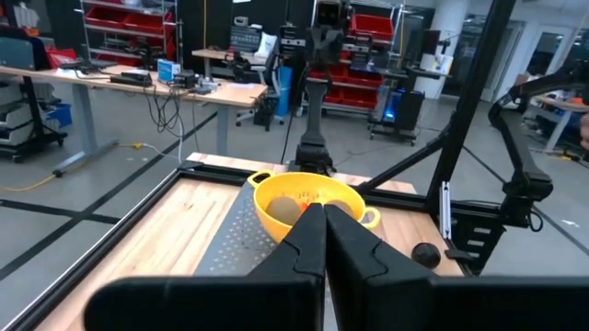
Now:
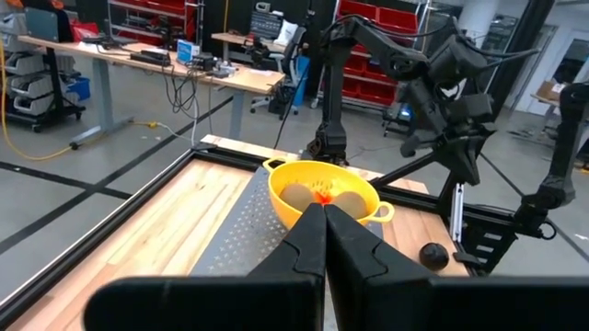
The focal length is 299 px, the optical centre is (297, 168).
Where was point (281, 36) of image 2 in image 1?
[261, 48]
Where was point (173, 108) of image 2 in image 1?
[158, 128]
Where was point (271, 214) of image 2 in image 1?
[259, 229]
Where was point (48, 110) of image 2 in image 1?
[28, 139]
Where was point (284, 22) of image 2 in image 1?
[263, 34]
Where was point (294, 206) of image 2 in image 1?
[281, 219]
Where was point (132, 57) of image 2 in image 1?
[112, 80]
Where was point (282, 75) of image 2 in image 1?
[264, 87]
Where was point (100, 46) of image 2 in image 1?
[79, 71]
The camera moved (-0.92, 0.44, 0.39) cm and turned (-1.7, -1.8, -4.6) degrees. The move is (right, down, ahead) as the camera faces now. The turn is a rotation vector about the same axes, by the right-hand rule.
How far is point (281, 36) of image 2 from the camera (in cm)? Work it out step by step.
Match in image 1: (261, 48)
Lens distortion: small
Corrected for the turn = (261, 48) rotated by (1.7, 1.8, 4.6) degrees = (280, 36)
Parallax in x = 280 - 281 = -1 px, too small to triangulate
Depth by eye ≈ 453.8 cm
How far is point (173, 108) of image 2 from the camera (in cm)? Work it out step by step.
Match in image 1: (158, 128)
Lens distortion: small
Corrected for the turn = (158, 128) rotated by (1.7, 1.8, 4.6) degrees = (173, 109)
Parallax in y = 109 - 108 = 1 px, too small to triangulate
Depth by eye ≈ 355.6 cm
